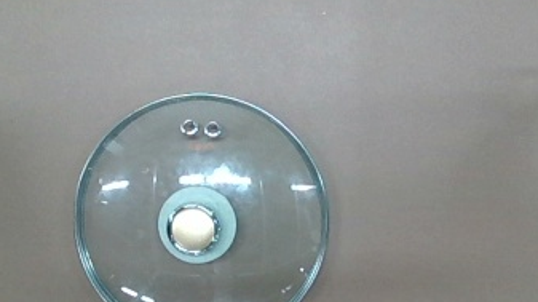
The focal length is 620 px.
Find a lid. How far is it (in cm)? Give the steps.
Position in the image: (201, 218)
Edge pixels: (75, 220), (328, 220)
Size in pixels = 328 - 75 = 253 px
True size ≈ 23.5 cm
Distance from the camera = focal length · true size / size in pixels = 620 · 23.5 / 253 = 57.6 cm
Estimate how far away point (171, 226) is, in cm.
53.3
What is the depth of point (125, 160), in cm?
57.5
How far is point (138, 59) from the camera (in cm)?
56.7
